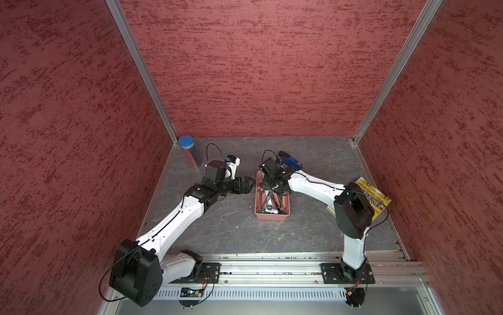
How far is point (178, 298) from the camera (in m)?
0.709
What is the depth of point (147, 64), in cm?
90.1
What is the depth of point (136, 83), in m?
0.882
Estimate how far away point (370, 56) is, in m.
0.874
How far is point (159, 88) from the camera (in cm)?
99.5
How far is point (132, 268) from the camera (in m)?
0.434
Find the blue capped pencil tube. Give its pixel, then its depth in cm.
(186, 142), 93.7 cm
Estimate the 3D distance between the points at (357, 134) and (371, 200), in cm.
47.5
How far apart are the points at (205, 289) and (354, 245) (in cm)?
56.6
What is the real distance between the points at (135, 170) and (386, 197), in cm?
120.8
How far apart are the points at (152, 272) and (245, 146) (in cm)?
87.1
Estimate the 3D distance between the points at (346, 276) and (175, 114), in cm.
114.2
